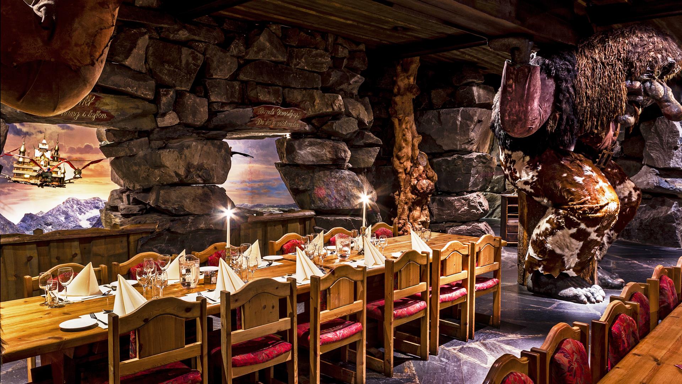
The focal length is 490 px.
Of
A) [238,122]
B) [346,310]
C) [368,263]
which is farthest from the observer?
[238,122]

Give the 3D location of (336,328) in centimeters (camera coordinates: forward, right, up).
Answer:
(294, -3, -83)

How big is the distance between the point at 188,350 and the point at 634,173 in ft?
28.6

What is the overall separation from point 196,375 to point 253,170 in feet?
18.3

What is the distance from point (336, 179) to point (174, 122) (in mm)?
2126

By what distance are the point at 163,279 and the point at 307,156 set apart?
3.37m

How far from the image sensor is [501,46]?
386cm

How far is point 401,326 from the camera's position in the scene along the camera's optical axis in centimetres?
404

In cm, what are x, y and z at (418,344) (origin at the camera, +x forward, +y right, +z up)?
(355, 57, -111)

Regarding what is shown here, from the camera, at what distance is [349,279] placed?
2.86 meters

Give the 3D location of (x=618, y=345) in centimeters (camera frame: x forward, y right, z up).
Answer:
(205, 117, -65)

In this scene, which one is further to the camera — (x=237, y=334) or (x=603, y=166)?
(x=603, y=166)

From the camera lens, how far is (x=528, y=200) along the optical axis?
5055 mm

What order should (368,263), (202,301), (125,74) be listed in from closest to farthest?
(202,301) → (368,263) → (125,74)

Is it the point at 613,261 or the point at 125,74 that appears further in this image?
the point at 613,261

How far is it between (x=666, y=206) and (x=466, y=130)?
144 inches

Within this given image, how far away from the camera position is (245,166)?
762cm

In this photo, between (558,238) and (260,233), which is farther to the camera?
(260,233)

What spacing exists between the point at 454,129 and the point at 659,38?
10.9ft

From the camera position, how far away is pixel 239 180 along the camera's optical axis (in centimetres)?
751

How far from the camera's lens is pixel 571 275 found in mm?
4816

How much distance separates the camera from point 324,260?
3.64 m

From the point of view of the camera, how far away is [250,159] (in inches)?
304
